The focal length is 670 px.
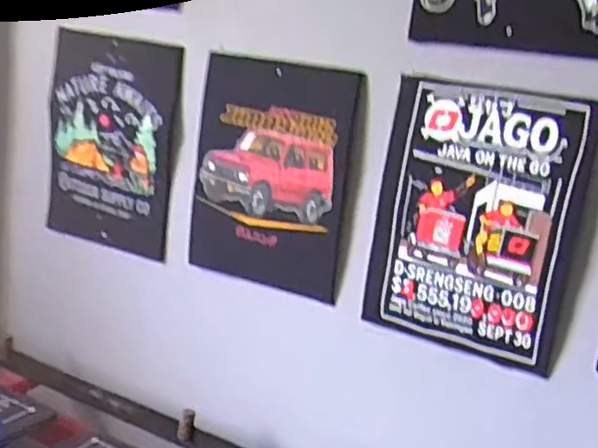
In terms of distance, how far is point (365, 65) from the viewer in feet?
3.612

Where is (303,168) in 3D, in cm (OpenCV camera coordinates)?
(0.8, -9.7, 117.7)

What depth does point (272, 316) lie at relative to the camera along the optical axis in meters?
1.285

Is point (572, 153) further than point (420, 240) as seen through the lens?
No

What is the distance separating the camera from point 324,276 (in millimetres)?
1201

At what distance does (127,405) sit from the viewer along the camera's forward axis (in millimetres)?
1382

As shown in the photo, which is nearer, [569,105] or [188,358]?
[569,105]

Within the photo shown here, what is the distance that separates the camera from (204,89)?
1.265 meters

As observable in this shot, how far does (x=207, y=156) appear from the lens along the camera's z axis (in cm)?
127.7

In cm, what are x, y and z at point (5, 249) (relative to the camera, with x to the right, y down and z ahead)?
(-70.8, 6.2, 164.6)

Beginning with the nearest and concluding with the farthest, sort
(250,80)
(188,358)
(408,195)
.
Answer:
(408,195)
(250,80)
(188,358)

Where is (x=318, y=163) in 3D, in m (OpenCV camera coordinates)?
(0.034, -0.105, 1.160)

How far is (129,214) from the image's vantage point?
1405 millimetres

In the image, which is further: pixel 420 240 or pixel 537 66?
pixel 420 240

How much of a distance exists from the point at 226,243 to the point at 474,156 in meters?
0.504

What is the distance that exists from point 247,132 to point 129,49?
328 millimetres

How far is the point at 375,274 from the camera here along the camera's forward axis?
1.139 metres

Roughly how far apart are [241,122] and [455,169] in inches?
16.13

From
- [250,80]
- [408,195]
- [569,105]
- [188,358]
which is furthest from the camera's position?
[188,358]

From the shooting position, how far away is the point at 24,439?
4.374ft

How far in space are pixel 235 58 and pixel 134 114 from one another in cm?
26.6

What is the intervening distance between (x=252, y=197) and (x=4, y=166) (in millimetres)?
712

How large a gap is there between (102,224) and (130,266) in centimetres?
11.0
